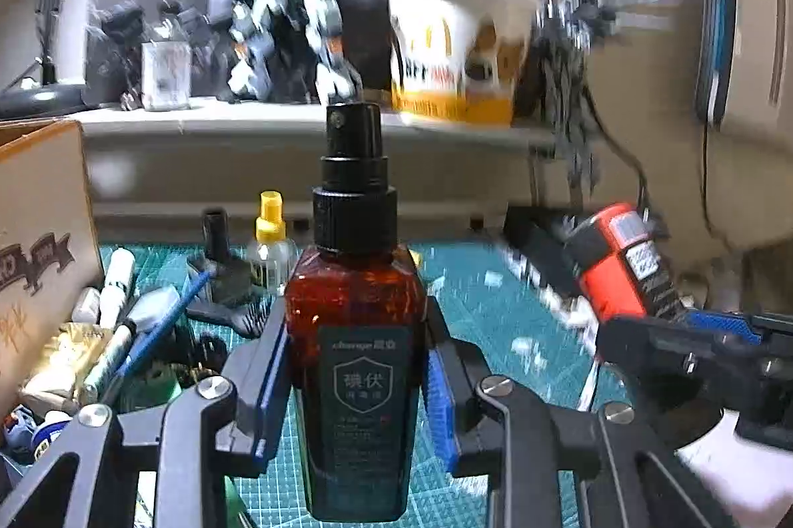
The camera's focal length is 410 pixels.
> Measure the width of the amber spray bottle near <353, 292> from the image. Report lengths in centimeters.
3.4 centimeters.
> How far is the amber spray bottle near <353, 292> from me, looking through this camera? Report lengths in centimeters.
9.6 centimeters.
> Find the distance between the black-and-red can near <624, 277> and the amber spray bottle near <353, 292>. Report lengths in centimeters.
9.8 centimeters.
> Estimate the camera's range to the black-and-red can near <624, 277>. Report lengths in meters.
0.122 meters.
